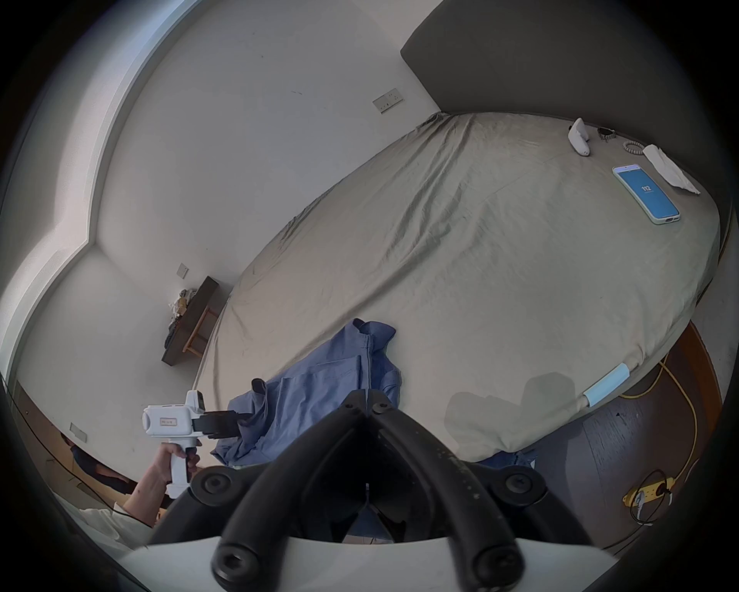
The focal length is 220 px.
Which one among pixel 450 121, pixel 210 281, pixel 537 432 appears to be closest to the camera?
pixel 537 432

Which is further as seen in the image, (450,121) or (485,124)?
(450,121)

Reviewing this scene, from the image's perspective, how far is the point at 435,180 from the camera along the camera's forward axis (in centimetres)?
50.0

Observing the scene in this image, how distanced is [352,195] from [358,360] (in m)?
0.784

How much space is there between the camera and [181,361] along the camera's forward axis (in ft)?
5.610

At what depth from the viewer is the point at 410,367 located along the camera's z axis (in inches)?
10.20

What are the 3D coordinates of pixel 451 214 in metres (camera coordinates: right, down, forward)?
(0.157, -0.157, 0.382)

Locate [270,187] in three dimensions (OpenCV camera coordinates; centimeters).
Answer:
(-67.7, -73.8, 127.1)

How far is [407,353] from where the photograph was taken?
27.5cm

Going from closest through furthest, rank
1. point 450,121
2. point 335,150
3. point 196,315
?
1. point 450,121
2. point 335,150
3. point 196,315

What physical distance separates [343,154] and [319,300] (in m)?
1.139

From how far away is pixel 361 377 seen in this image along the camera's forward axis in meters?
0.271

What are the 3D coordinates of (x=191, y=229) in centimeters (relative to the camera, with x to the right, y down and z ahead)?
(-146.1, -54.5, 134.4)

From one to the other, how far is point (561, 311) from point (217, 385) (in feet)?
3.128

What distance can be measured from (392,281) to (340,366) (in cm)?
16.6

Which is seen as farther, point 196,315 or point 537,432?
point 196,315

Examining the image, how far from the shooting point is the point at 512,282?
0.762ft

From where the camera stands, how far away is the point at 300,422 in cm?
29.0

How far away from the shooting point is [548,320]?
18.0cm

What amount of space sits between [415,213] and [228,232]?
62.08 inches

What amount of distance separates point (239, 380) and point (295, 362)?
0.973 feet

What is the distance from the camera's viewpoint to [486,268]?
0.268 metres
